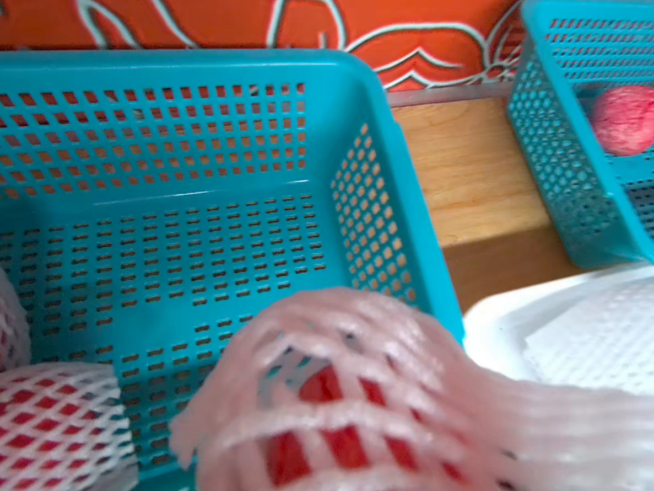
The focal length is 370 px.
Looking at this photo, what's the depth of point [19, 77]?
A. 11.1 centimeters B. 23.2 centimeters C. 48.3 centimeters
B. 23.2 centimeters
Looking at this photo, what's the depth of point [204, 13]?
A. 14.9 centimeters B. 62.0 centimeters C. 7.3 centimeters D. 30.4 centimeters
D. 30.4 centimeters
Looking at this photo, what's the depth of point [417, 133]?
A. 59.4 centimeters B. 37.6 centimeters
B. 37.6 centimeters
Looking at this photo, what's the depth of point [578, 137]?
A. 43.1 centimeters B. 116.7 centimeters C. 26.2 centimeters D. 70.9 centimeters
C. 26.2 centimeters
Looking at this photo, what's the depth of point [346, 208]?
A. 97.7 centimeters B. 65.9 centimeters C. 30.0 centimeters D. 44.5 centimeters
C. 30.0 centimeters
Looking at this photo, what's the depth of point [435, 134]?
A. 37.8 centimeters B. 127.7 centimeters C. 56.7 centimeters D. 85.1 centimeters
A. 37.8 centimeters
